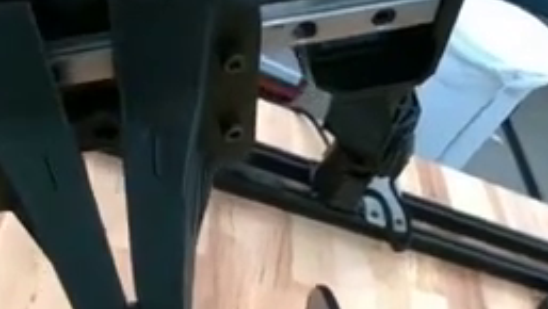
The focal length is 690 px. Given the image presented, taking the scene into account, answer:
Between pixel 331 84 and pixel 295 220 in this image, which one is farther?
pixel 295 220

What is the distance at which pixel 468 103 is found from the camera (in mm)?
1867

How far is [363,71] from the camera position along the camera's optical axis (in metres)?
0.192

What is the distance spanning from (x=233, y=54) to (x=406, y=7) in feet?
0.163

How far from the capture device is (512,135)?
114.07 inches

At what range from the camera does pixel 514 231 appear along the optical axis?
0.829 meters

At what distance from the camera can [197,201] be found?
132mm

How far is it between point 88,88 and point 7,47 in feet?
0.100

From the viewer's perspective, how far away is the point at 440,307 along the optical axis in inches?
27.64

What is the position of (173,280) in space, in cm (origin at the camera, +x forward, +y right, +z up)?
(11.9, -1.7, -2.2)

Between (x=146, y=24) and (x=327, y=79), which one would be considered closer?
(x=146, y=24)

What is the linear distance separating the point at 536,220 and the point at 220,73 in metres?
0.840

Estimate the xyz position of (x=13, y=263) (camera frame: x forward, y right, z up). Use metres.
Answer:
(0.537, -0.204, -0.086)

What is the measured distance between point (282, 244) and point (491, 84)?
4.229ft

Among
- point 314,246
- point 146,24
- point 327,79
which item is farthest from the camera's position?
point 314,246

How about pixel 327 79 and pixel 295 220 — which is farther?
pixel 295 220

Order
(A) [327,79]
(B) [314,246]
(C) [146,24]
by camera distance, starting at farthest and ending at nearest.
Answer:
(B) [314,246]
(A) [327,79]
(C) [146,24]

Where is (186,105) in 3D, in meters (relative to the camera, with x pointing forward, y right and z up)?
(0.134, -0.017, 0.009)

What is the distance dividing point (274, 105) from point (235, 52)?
710 millimetres

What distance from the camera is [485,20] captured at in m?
1.867

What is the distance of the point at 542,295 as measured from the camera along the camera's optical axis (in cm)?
78.9

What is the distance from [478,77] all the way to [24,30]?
69.78 inches

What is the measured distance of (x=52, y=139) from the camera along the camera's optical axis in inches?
5.02
